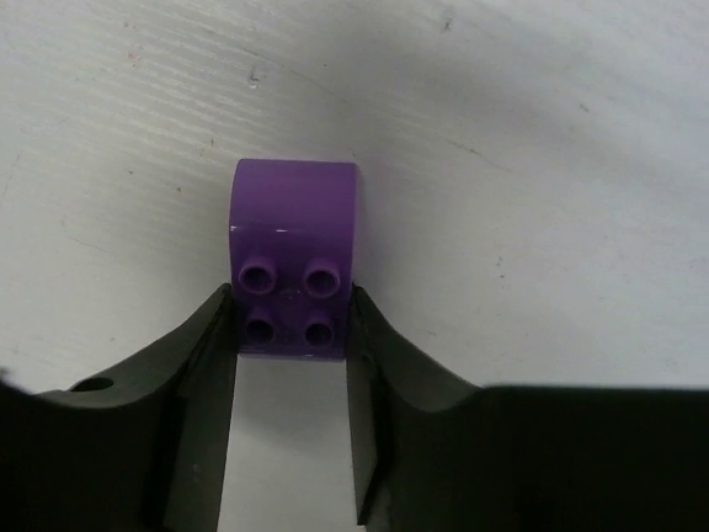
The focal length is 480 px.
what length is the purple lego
53 mm

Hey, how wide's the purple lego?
30 mm

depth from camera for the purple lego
120 mm

